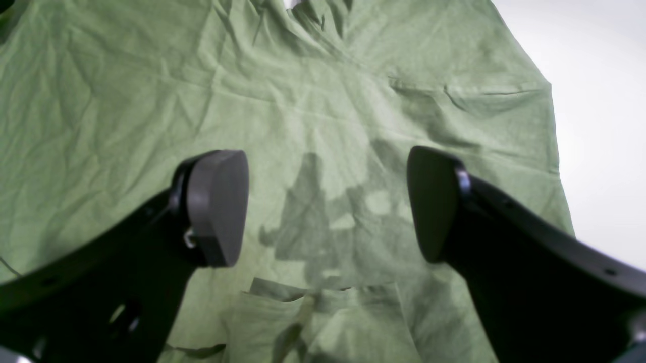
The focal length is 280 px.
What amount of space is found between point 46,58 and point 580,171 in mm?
477

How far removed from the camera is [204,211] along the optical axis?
0.07 m

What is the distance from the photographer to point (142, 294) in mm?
64

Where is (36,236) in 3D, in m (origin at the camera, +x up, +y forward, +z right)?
(-0.043, 0.213, -0.226)

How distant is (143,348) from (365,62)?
0.25 meters

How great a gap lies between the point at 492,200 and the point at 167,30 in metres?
0.29

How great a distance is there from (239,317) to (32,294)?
7.37 inches

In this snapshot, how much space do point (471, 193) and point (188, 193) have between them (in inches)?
3.06

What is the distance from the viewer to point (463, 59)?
0.25m

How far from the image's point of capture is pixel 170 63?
9.47 inches

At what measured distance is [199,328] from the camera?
210 millimetres

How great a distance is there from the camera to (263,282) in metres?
0.22

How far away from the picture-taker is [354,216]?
0.748 ft

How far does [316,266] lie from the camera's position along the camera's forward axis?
0.22 metres

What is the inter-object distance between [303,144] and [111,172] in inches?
6.21

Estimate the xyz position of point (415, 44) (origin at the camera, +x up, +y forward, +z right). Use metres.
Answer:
(0.127, 0.253, 0.084)

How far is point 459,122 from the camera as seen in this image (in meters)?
0.24

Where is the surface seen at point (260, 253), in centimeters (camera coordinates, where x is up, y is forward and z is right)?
(-5.7, 22.1, -5.0)
